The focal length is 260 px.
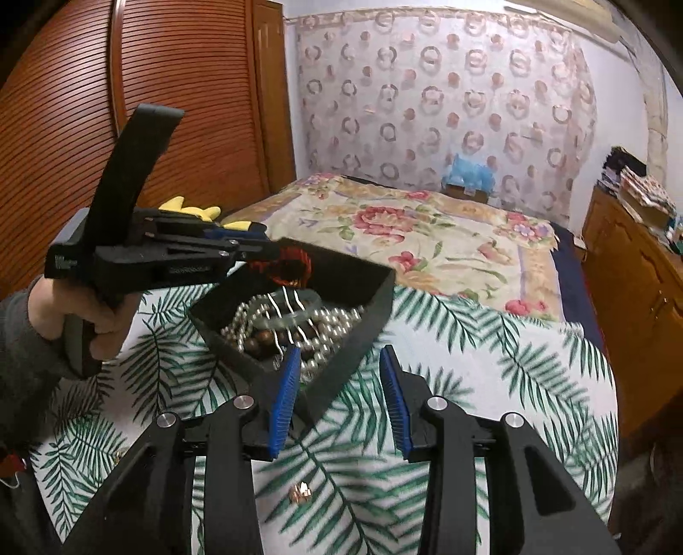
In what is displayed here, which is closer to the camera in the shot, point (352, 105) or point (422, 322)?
point (422, 322)

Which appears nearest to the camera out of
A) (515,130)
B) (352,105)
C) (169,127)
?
(169,127)

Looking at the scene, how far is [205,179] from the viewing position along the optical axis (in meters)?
0.974

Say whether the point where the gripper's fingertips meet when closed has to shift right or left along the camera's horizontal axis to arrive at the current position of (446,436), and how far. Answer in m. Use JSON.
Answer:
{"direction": "right", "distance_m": 0.029}

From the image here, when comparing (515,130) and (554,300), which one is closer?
(554,300)

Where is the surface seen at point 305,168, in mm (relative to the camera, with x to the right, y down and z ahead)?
(-327, -1112, 2256)

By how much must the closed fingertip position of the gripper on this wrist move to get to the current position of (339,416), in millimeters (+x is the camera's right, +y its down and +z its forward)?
(-2, 58, 47)

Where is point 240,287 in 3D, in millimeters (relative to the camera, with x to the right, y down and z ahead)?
(-94, -1, 237)

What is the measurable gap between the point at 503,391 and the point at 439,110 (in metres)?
1.928

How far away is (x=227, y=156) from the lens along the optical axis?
3.397ft

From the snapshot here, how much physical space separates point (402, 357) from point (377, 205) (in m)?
1.060

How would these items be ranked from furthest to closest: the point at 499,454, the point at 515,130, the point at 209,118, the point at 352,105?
1. the point at 352,105
2. the point at 515,130
3. the point at 209,118
4. the point at 499,454

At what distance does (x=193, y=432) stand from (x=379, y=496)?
0.424ft

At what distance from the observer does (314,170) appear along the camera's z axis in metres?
2.217

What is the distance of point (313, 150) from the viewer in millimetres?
2095

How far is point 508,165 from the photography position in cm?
142.1

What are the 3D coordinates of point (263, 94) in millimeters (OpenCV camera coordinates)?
(-394, -991, 1037)

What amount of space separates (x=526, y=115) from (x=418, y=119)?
0.803 metres

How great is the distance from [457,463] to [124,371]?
1.012 ft

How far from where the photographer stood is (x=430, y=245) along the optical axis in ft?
2.913

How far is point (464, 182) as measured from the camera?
5.189 ft

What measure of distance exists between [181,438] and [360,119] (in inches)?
85.39

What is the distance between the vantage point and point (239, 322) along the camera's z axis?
0.229 m

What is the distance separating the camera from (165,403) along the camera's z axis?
0.597 ft

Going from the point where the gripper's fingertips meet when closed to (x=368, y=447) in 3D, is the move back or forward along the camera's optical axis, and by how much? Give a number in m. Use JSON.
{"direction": "forward", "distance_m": 0.028}

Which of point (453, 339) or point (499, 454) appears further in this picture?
point (453, 339)

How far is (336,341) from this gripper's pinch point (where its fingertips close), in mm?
73
